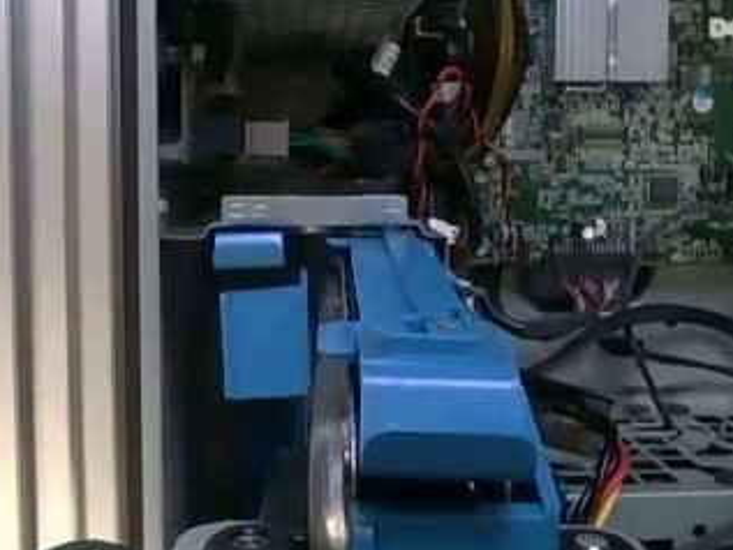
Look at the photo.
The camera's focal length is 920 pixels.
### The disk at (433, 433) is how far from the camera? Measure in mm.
108 mm.

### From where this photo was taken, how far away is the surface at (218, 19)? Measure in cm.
24 cm.

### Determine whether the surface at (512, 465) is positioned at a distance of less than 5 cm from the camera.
No.

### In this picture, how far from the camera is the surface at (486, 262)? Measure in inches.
14 in.

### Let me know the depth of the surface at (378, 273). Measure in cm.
18 cm.

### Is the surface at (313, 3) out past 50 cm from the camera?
No.

